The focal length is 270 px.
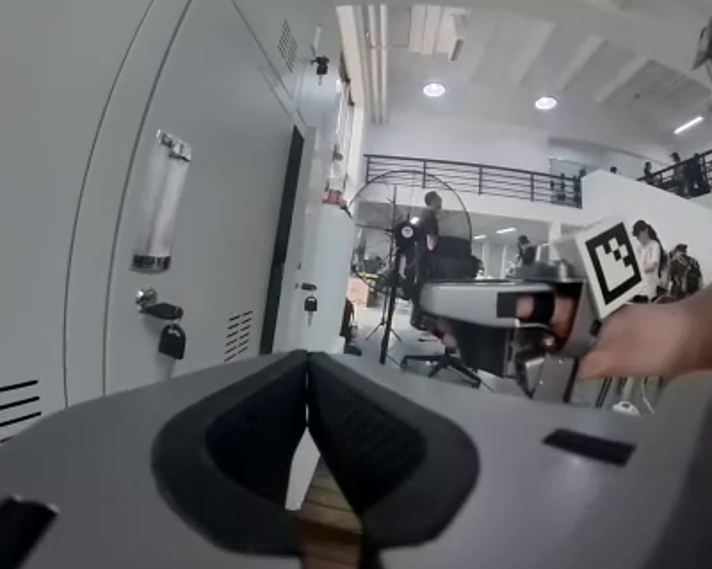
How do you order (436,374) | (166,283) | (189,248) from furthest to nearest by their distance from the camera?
1. (436,374)
2. (189,248)
3. (166,283)

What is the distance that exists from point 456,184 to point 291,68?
20.897 feet

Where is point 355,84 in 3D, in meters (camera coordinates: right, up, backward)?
(0.134, 4.034, -4.549)

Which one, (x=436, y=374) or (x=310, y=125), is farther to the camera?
(x=436, y=374)

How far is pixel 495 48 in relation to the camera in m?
3.340

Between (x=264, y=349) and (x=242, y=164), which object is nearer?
(x=242, y=164)

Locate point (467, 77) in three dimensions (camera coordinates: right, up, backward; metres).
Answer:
(2.375, 3.856, -4.207)

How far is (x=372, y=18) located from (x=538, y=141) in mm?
4562

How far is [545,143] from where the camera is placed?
517.4cm

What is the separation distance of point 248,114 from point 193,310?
23.2cm

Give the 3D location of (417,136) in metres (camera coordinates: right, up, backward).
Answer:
(1.557, 3.387, -5.701)

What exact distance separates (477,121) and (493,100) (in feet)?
2.294

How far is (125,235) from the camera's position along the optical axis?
5.47 inches

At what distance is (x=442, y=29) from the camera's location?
126.31 inches

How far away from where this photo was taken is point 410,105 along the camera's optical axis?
212.45 inches

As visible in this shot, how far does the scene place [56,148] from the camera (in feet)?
0.241

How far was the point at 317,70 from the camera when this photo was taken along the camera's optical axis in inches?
16.39

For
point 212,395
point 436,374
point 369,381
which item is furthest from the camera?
point 436,374

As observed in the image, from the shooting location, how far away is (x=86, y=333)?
0.122m

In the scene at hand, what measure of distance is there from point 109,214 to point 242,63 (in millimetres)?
227

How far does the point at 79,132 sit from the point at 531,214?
6931 mm

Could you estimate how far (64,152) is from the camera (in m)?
0.079

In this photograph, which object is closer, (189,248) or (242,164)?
(189,248)
